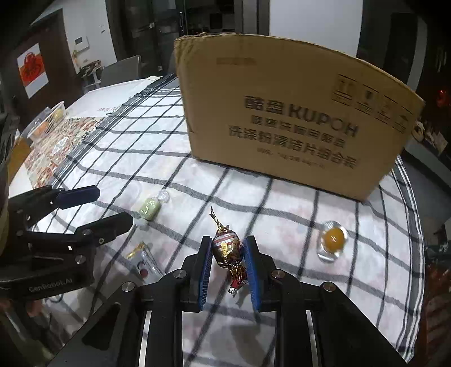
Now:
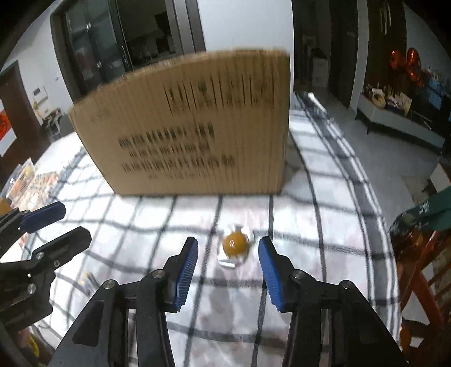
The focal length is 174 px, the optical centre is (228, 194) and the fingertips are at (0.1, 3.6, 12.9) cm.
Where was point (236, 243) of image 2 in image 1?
[338, 239]
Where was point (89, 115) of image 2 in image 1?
[217, 58]
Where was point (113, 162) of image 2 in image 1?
[219, 119]
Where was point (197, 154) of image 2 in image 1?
[329, 146]
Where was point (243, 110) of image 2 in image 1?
[385, 128]
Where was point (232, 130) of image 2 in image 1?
[369, 139]
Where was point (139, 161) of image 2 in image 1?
[259, 130]
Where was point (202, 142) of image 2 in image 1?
[341, 138]
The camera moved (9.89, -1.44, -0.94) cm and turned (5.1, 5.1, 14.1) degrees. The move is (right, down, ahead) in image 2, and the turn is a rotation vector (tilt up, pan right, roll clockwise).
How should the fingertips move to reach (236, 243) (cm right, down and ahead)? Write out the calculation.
Match in image 1: (338, 239)
Lens distortion: too large to triangulate
Depth: about 15.9 cm
Right of the camera = (x - centre x) * depth / focal length = (236 - 228) * 15.9 / 174 = 0.7 cm
Down from the camera = (y - centre y) * depth / focal length = (243 - 194) * 15.9 / 174 = 4.5 cm
Offset = (right, down, depth) - fingertips = (0.7, 4.5, 15.9) - (0.1, 3.6, 12.9) = (0.6, 0.9, 3.0) cm
Between the fingers? no
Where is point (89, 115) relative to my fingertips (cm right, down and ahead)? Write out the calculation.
Match in image 1: (217, 58)
Lens distortion: too large to triangulate
Depth: about 12.3 cm
Right of the camera: about -14.3 cm
Down from the camera: about -8.1 cm
Offset = (right, down, depth) - fingertips = (-14.3, -8.1, 12.3) - (0.1, 3.6, 12.9) = (-14.4, -11.7, -0.6) cm
Between the fingers? no
